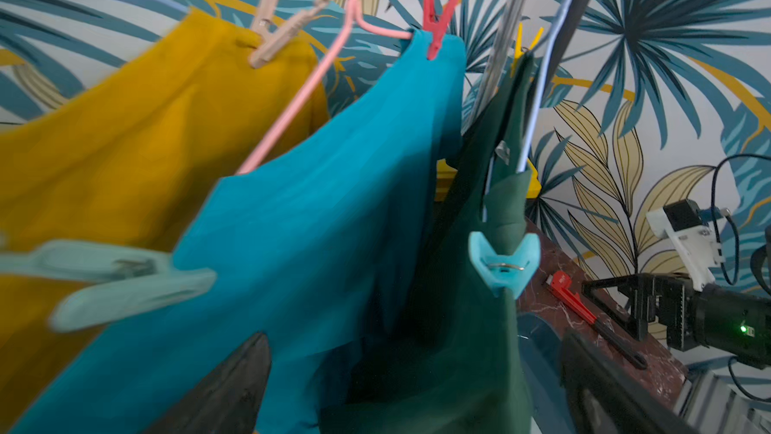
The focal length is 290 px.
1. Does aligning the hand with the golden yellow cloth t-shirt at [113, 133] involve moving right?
nope
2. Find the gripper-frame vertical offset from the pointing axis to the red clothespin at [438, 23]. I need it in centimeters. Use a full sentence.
The gripper's vertical error to the red clothespin at [438, 23], expressed in its own frame, is 8.5 cm up.
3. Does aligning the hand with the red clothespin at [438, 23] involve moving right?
yep
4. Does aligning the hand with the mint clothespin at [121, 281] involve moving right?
nope
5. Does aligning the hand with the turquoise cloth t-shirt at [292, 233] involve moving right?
nope
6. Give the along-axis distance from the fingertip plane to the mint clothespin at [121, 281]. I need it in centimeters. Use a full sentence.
Projected onto the approach axis, the distance from the fingertips to the mint clothespin at [121, 281] comes to 1.9 cm.
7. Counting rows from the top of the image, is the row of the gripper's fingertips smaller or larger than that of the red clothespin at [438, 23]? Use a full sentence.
The row number is larger for the gripper's fingertips.
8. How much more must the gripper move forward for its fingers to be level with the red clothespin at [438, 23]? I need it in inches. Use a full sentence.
Only counting the approach direction, the red clothespin at [438, 23] is forward of the fingertip plane by 8.1 in.
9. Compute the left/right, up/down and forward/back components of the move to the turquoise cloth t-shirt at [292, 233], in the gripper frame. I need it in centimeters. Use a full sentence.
The hand-frame displacement from the fingertips to the turquoise cloth t-shirt at [292, 233] is 7.4 cm to the left, 2.1 cm down and 8.1 cm forward.
